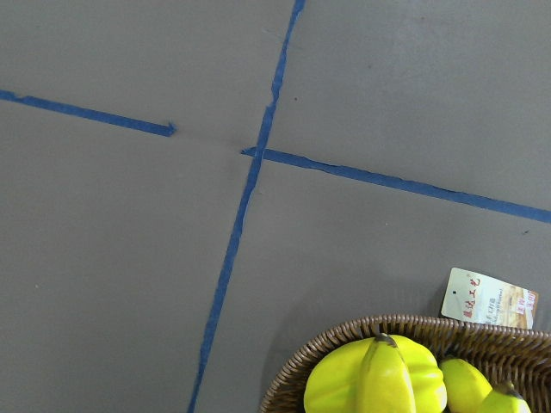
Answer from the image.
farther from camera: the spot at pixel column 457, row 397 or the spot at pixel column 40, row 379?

spot at pixel column 40, row 379

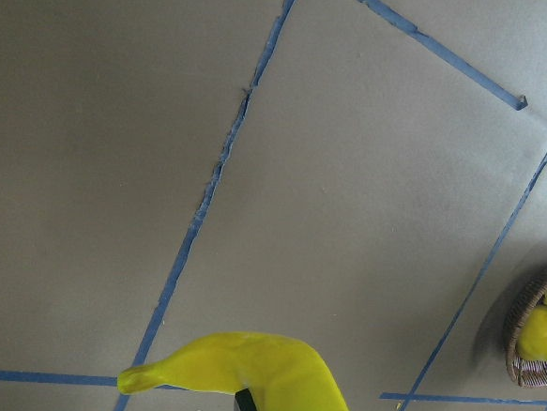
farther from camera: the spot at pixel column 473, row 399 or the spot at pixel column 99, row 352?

spot at pixel column 473, row 399

